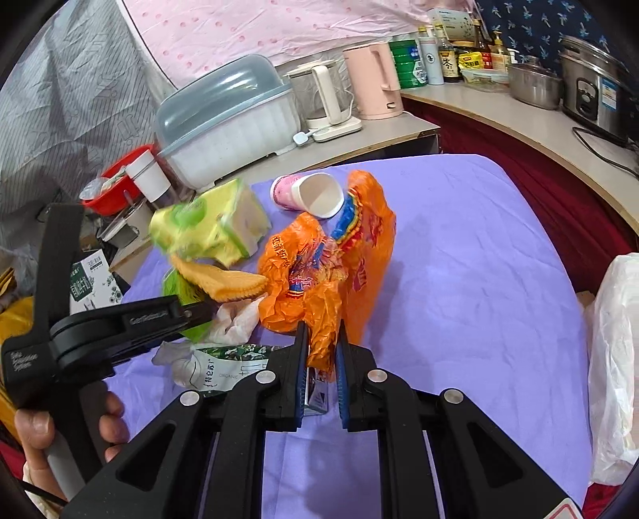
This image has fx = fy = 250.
Query: How far does the camera sit from the surface at 415,327? Roughly is fine.
Result: 20 centimeters
Query: So how much further back is the surface at 445,248 than the surface at 231,422, then? Roughly is fine.
Result: 18 centimeters
Query: Depth to the surface at 274,468, please. Roughly is fine.
Result: 15 centimeters
Query: How far is the surface at 274,468 away from the surface at 395,62? Roughly is fine.
Result: 98 centimeters
Query: The surface at 395,62 and the surface at 442,229: which is further from the camera?
Result: The surface at 395,62
Query: Distance between the surface at 297,117 and the surface at 415,327 please
Roughly is fine.
Result: 62 centimeters
